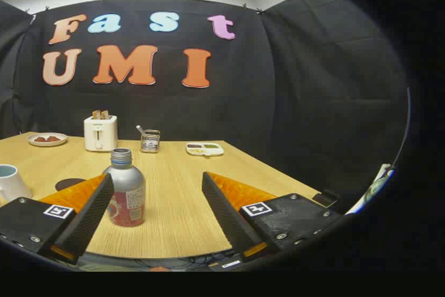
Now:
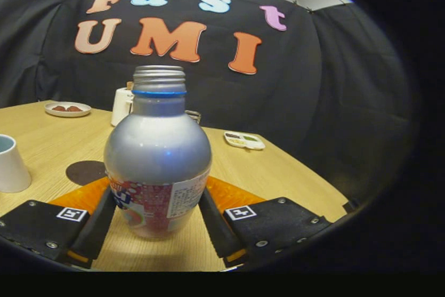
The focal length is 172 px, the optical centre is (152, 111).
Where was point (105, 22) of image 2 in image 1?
[67, 53]
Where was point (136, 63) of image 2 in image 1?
[99, 91]
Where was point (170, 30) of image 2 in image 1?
[125, 56]
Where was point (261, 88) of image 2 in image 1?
[216, 98]
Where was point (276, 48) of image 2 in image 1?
[225, 58]
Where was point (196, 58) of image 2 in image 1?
[151, 81]
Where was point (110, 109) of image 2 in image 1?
[82, 136]
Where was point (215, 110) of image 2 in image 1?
[176, 125]
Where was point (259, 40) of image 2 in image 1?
[208, 53]
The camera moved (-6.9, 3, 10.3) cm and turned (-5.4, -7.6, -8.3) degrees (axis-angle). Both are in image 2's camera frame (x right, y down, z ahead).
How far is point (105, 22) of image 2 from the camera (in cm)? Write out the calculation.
Match in image 1: (67, 53)
Lens distortion: too large to triangulate
Estimated depth ≈ 90.5 cm
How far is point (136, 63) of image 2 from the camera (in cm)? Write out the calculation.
Match in image 1: (99, 91)
Lens distortion: too large to triangulate
Estimated depth ≈ 89.9 cm
